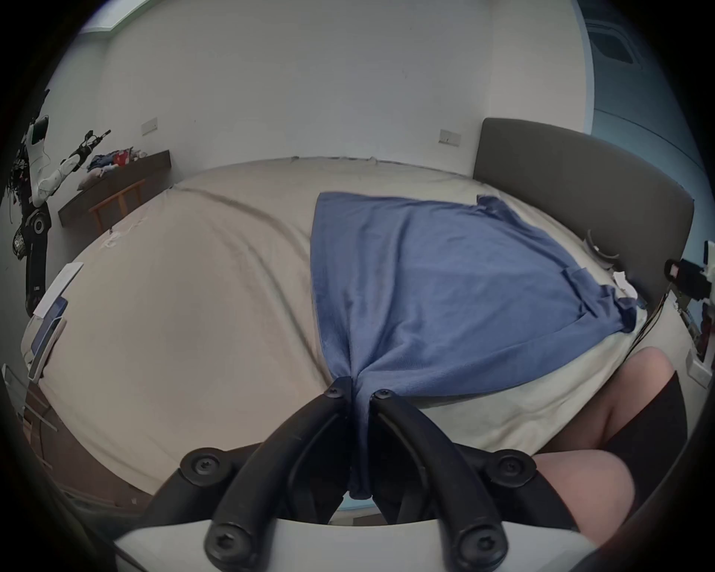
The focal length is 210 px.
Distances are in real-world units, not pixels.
How far is the spot at 190,190 away from the spot at 517,256? Roughly is fine.
104 cm

Compared with the spot at 424,127, is the spot at 448,217 farther from the camera? Reply YES or NO.
NO

Taking 250 cm as the threshold, is the spot at 497,163 beyond it from the camera? Reply YES or NO.
NO

how far away is the spot at 231,288 from the camera in this shot
Roughly is fine.
22 cm

How much distance separates the camera from the spot at 517,256? Roughly is fine.
31 cm

